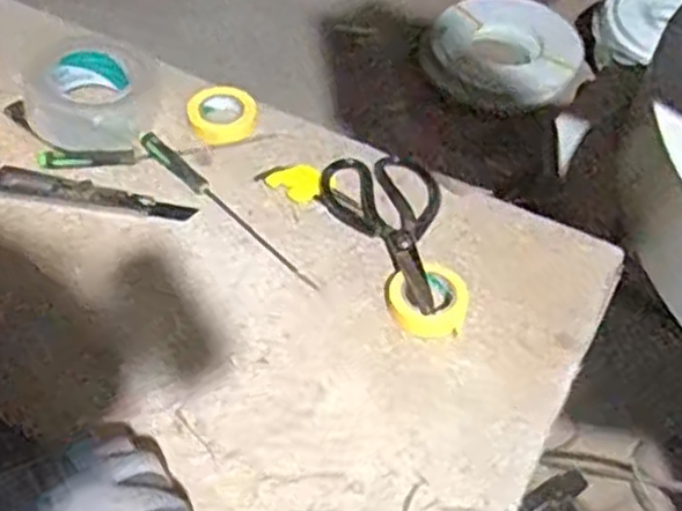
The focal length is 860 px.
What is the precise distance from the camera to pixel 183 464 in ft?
2.012

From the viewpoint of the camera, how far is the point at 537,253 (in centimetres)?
74.6

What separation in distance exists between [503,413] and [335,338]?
14.0 centimetres

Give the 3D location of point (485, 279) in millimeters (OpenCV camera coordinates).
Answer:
(119, 19, 724)

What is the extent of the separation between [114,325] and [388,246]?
0.237 m

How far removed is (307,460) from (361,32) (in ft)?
6.786

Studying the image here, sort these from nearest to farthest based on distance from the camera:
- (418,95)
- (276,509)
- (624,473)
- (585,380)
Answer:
(276,509), (624,473), (585,380), (418,95)

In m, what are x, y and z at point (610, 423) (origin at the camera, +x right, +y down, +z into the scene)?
(0.528, 0.330, 1.742)

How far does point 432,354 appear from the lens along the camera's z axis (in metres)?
0.681

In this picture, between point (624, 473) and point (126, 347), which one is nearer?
point (126, 347)

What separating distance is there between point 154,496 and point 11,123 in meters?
0.455

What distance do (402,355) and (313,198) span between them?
0.590ft

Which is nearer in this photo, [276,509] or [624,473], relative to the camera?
[276,509]

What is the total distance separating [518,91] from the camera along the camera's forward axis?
2.301 metres

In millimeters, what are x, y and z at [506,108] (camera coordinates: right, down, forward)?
(440, -393, 2316)

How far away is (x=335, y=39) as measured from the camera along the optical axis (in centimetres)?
253.9

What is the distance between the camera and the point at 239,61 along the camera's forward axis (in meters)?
2.491

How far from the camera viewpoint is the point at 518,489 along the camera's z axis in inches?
24.15

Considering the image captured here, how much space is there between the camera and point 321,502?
601 mm

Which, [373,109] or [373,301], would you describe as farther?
[373,109]

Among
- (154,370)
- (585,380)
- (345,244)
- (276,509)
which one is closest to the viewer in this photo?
(276,509)

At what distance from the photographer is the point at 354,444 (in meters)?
0.632

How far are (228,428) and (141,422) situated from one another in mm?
64
